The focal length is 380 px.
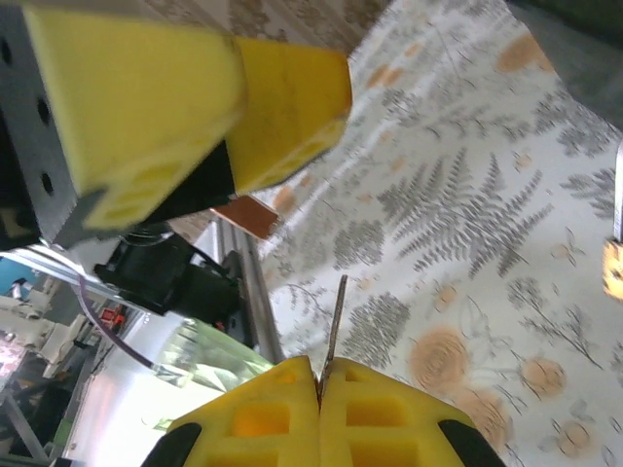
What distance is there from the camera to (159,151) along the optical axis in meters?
0.07

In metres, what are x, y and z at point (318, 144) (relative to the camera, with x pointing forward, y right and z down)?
(0.117, 0.001, -0.027)

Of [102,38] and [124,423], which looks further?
[124,423]

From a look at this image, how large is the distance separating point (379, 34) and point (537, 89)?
1.186 ft

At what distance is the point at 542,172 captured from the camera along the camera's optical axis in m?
0.23

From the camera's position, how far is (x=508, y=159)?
0.26 metres

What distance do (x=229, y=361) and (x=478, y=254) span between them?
0.19 m

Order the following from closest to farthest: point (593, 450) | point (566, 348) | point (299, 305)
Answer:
point (593, 450) → point (566, 348) → point (299, 305)

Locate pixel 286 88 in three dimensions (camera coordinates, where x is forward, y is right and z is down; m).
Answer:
(0.111, -0.008, -0.043)

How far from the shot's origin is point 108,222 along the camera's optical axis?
97 mm

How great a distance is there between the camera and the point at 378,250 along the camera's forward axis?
31.3 centimetres

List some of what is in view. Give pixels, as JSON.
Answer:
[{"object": "key", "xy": [337, 316]}]

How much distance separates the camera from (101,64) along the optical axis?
68mm

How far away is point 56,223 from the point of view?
8.6cm

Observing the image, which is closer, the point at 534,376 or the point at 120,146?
the point at 120,146

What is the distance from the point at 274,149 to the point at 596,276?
6.48 inches

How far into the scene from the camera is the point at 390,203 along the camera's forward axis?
332mm

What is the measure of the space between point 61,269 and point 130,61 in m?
0.38
